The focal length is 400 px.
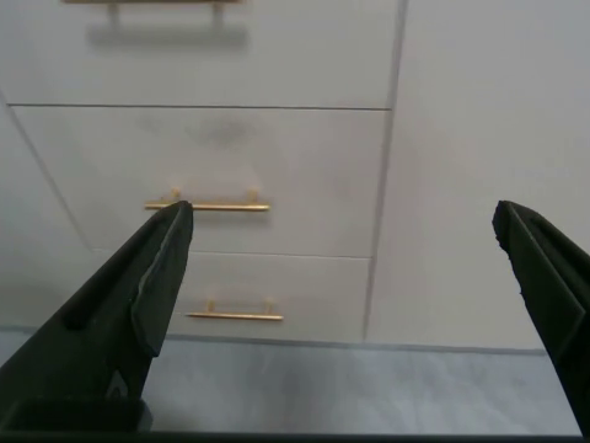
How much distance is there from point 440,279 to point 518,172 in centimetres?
20.6

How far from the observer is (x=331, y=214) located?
0.499 m

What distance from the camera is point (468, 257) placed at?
0.539 metres

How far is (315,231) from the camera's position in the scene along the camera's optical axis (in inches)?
20.62

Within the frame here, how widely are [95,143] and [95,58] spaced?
0.336 ft

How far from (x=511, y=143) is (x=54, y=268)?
663 millimetres

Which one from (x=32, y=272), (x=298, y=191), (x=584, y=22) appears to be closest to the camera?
(x=584, y=22)

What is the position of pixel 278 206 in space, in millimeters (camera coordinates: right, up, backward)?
(-20, 19, -494)

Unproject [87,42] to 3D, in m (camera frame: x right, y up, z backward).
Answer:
(-0.186, 0.161, -0.368)

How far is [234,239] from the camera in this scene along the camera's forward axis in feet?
1.794

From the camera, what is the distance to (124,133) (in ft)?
1.434

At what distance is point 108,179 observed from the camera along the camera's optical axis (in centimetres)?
48.6

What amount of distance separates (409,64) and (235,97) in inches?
6.62

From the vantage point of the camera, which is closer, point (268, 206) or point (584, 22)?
point (584, 22)

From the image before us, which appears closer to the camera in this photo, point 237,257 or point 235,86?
point 235,86

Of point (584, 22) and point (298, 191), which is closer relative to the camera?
point (584, 22)

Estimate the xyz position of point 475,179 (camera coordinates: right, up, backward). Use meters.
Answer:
(0.204, 0.048, -0.441)

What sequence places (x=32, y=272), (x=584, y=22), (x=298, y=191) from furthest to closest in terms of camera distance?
(x=32, y=272)
(x=298, y=191)
(x=584, y=22)

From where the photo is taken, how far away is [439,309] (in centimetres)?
63.5

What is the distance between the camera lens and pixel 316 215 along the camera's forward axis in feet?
1.645

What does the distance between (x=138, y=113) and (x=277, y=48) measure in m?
0.163

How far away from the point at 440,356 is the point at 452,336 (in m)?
0.114

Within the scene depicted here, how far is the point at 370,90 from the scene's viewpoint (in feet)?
1.235
